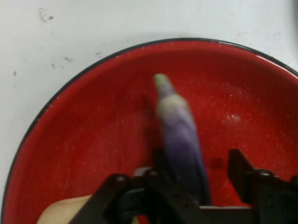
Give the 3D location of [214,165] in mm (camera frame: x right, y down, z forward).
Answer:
(50, 41, 219)

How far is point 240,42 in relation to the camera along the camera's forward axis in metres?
0.23

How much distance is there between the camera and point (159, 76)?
0.22 meters

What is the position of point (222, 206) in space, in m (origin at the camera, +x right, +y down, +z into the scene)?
(0.055, 0.071, 0.214)

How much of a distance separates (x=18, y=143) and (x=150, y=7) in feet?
0.52

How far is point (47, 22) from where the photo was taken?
248 mm

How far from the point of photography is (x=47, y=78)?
0.788 feet

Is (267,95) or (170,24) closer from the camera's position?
(267,95)

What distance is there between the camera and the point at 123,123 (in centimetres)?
22.7

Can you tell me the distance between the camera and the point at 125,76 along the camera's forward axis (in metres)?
0.21

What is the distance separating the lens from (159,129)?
0.22 meters

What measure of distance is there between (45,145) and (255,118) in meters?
0.16

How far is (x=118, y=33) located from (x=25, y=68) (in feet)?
0.28

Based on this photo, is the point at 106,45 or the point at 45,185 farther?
the point at 106,45

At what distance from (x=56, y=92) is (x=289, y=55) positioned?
0.19m

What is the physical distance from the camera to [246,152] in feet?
0.72

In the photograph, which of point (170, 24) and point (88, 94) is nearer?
point (88, 94)
